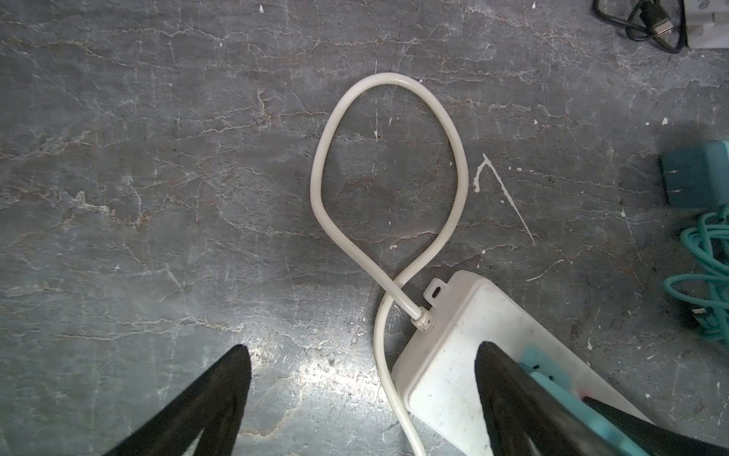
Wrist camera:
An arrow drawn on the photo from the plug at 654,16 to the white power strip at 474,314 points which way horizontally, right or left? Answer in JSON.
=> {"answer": "left"}
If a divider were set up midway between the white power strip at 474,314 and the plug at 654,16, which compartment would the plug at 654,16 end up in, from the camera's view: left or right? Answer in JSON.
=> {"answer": "right"}
